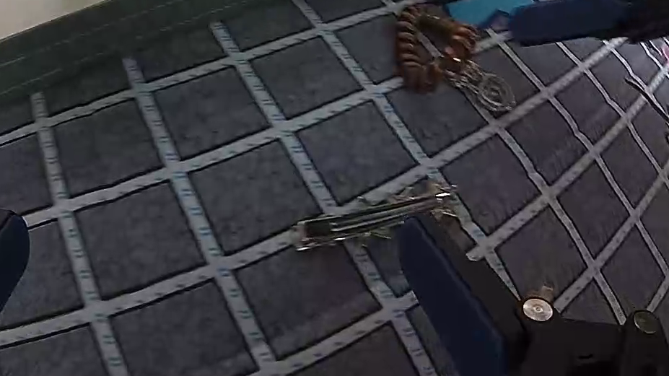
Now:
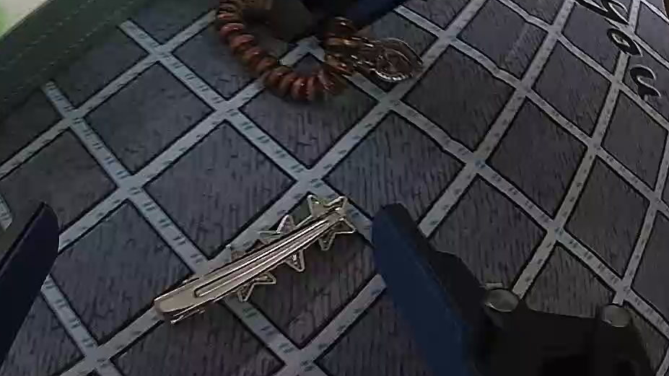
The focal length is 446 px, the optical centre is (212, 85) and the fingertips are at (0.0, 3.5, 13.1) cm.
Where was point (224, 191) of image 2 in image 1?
[360, 155]
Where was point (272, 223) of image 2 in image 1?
[395, 191]
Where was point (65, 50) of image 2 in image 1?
[237, 1]
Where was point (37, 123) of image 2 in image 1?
[201, 53]
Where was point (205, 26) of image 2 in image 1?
[364, 20]
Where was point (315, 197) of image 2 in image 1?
[431, 181]
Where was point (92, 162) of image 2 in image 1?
[250, 99]
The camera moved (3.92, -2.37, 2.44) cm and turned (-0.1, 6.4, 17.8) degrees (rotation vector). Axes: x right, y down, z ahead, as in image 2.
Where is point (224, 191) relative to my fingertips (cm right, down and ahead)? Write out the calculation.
Same point in image 1: (360, 155)
Lens distortion: too large to triangulate
Depth: about 13.9 cm
Right of the camera = (x - centre x) * depth / focal length = (224 - 212) * 13.9 / 446 = 0.4 cm
Down from the camera = (y - centre y) * depth / focal length = (191 - 85) * 13.9 / 446 = 3.3 cm
From the fingertips = (right, down, depth) - fingertips = (0.4, 3.3, 13.9) - (0.0, 3.5, 13.1) = (0.4, -0.2, 0.8) cm
Between the fingers? maybe
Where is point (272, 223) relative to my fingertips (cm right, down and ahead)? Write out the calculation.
Same point in image 1: (395, 191)
Lens distortion: too large to triangulate
Depth: about 13.1 cm
Right of the camera: about 1.8 cm
Down from the camera: about 4.2 cm
From the fingertips = (right, down, depth) - fingertips = (1.8, 4.2, 13.1) - (0.0, 3.5, 13.1) = (1.8, 0.7, 0.0) cm
Between the fingers? yes
